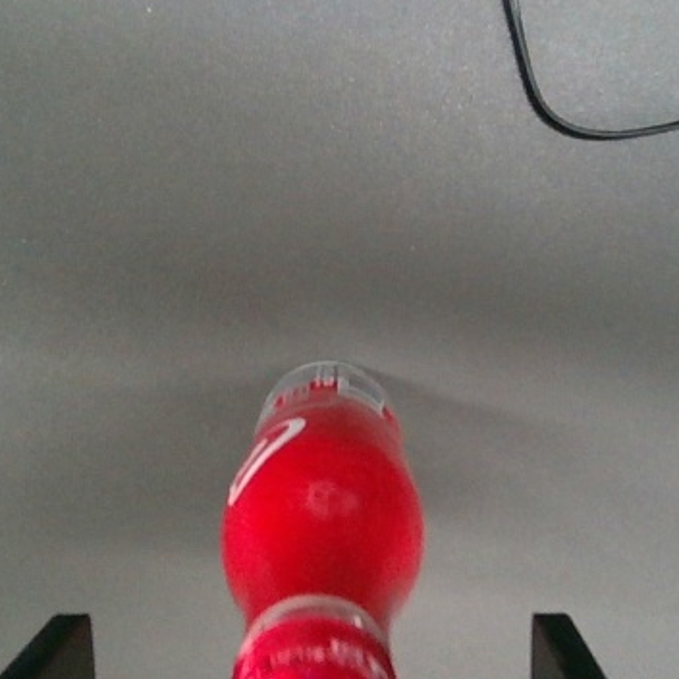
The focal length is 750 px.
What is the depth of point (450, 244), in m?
0.28
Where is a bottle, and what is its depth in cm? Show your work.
Position in the image: (323, 525)
Edges: (230, 585), (411, 585)
Span in the image = 411 - 230 = 181 px
Real span ≈ 4.2 cm
Distance = focal length * real span / span in the image = 750 * 4.2 / 181 = 17.4 cm
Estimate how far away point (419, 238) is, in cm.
27.7
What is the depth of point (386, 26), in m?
0.26
